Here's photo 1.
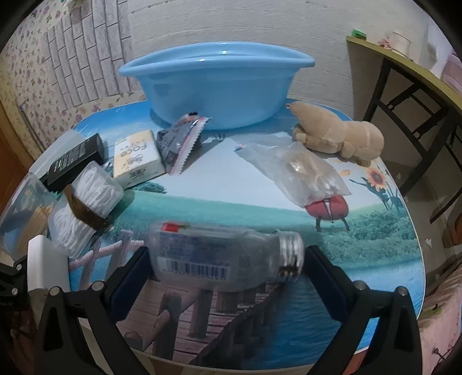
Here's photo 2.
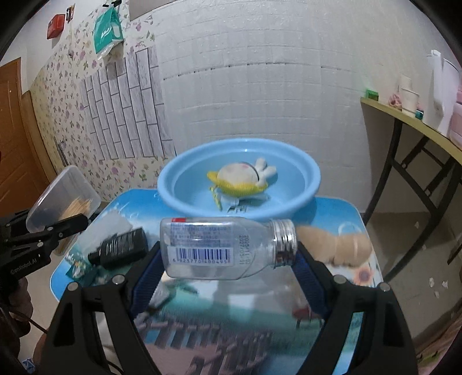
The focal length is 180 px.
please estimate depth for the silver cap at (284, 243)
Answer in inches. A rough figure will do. 4
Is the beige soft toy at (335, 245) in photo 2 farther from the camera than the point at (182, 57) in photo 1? nope
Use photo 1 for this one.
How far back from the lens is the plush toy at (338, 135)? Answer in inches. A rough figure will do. 6
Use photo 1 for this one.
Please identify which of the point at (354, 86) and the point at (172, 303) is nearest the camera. point at (172, 303)
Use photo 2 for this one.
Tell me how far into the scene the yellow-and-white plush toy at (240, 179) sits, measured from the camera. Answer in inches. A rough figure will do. 12
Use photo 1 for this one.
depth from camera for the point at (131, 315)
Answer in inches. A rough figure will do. 3
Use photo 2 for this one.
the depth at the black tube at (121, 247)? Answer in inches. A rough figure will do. 9
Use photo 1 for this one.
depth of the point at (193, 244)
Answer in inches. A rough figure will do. 3
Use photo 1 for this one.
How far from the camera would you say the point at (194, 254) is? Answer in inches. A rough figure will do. 3
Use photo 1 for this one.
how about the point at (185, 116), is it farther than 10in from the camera nope
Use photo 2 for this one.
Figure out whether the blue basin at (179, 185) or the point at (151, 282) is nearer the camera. point at (151, 282)
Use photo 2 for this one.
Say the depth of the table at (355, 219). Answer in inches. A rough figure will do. 11
